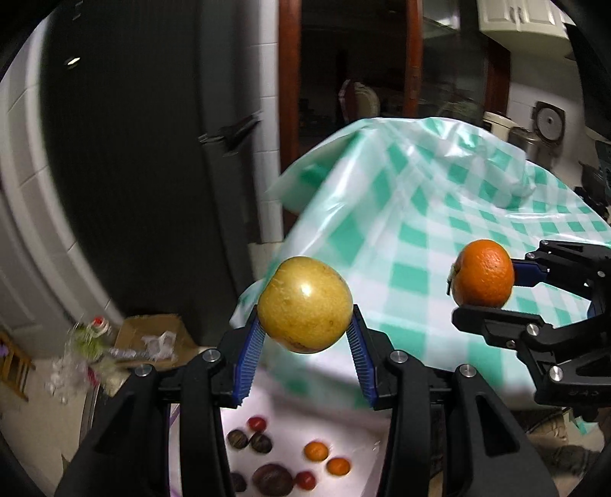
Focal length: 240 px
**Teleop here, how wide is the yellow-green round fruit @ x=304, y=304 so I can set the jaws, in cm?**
I'd say 4.0 centimeters.

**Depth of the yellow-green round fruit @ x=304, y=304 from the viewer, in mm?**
Looks like 93 millimeters.

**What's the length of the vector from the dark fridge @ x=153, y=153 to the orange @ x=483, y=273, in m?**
It comes to 0.573 meters.

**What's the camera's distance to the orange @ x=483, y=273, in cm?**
Looks like 9.7 centimeters.

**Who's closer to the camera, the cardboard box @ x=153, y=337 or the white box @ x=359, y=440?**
The white box is nearer.

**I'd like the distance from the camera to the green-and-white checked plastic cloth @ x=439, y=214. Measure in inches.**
Close to 18.0 inches.

